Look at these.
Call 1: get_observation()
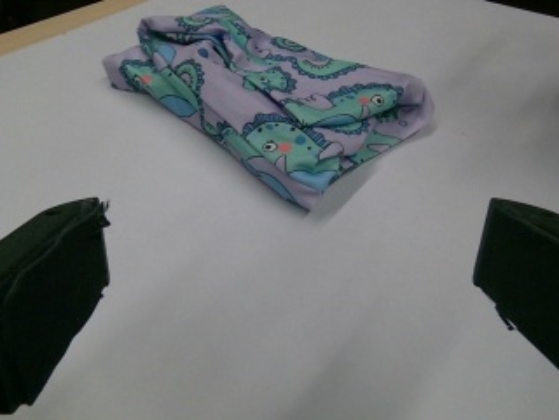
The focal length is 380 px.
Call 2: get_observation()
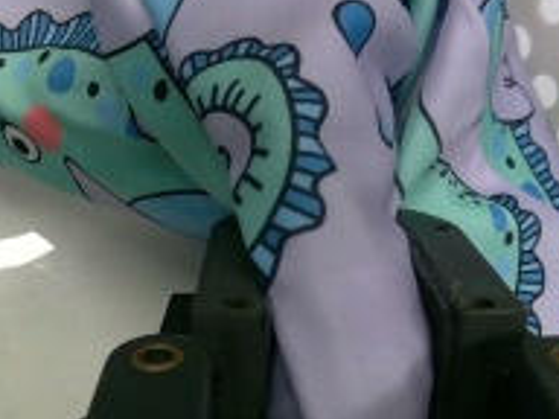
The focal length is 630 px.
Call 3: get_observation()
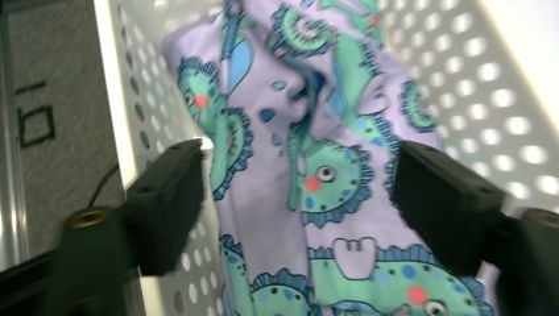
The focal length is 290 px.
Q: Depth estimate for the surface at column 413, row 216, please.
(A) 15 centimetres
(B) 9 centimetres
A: (B)
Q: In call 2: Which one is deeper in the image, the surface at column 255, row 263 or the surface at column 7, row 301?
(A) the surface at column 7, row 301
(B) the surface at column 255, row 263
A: (A)
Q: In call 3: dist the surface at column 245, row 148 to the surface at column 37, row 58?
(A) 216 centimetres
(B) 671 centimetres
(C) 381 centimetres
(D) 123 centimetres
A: (D)
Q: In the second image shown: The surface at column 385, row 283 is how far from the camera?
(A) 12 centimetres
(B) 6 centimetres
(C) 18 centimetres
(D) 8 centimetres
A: (D)
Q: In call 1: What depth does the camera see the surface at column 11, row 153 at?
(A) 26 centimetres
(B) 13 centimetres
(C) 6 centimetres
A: (A)
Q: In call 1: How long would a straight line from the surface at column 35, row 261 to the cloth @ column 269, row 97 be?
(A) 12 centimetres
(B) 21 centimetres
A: (B)
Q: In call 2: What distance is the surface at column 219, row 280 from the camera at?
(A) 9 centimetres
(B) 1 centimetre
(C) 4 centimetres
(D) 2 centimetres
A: (A)
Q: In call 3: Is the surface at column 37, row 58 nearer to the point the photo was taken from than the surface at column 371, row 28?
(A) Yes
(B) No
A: (B)
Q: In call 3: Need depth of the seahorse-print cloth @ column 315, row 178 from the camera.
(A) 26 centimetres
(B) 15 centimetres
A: (B)
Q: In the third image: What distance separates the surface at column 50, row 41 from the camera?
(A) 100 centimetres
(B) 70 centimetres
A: (A)
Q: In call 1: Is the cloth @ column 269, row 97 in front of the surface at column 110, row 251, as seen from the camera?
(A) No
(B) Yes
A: (A)
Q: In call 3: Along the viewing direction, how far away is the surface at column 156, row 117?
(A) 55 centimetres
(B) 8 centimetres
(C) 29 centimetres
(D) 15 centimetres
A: (D)
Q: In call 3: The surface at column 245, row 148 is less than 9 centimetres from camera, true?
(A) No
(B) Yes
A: (A)
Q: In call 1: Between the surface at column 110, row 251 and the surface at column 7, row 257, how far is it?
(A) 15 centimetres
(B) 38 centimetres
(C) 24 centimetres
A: (A)
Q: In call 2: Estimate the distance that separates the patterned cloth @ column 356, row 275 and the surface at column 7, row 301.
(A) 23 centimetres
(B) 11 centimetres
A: (B)
